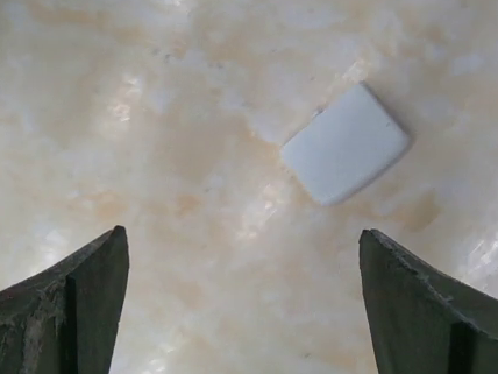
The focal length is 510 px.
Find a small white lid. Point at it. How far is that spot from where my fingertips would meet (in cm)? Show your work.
Where the fingertips would meet: pixel (242, 242), depth ≈ 14.9 cm
Small white lid: pixel (344, 142), depth ≈ 22.5 cm
Forward = object depth − fingertip depth = 22.5 − 14.9 = 7.6 cm
Right of the fingertips ≈ 4.4 cm
Down from the fingertips ≈ -3.4 cm
Total distance = √(forward² + right² + down²) = √(7.6² + 4.4² + (-3.4)²) = 9.4 cm
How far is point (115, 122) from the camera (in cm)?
26.3
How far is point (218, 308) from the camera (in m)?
0.26
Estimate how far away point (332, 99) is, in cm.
22.4
